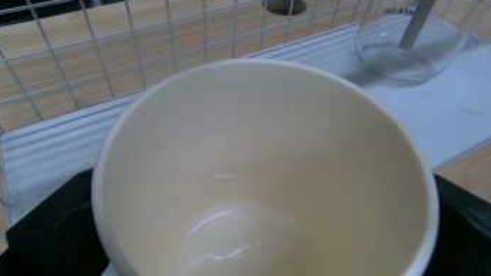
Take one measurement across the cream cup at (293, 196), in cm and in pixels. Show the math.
Physical span ≈ 7.8 cm
Endpoints: (92, 196), (437, 196)
Apparent span = 437 - 92 = 345 px
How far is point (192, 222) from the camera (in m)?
0.125
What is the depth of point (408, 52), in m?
0.211
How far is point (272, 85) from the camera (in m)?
0.099
